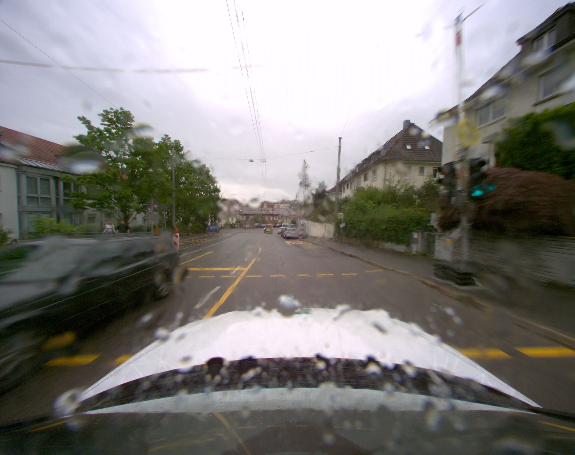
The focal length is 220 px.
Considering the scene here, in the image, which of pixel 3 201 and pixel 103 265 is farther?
pixel 3 201

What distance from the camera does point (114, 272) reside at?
344 cm

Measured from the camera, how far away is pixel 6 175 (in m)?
15.2

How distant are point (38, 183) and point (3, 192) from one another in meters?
2.05

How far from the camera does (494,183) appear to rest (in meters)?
5.77

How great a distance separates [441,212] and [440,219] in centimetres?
28

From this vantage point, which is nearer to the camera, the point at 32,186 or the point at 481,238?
the point at 481,238

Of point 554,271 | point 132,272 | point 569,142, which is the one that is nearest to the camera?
point 132,272

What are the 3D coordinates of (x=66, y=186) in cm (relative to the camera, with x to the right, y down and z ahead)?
(-2140, -371, 2046)

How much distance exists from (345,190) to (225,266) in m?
35.1

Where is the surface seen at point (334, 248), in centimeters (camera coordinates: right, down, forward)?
(285, 143, 1432)

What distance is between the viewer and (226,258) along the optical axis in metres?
11.4

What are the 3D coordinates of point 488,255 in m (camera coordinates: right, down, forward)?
(5.97, 0.87, 6.53)

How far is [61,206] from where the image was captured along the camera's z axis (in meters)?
18.5

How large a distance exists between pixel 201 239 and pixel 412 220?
22.8m

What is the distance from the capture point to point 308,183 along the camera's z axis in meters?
45.5

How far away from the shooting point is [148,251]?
14.7 feet

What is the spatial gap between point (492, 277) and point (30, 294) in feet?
29.9

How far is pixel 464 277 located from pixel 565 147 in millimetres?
4833

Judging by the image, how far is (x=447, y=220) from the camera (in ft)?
22.8

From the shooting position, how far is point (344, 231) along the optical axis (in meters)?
19.0

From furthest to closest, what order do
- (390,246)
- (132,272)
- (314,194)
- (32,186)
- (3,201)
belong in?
(314,194), (32,186), (3,201), (390,246), (132,272)

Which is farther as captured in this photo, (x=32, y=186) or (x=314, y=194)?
(x=314, y=194)
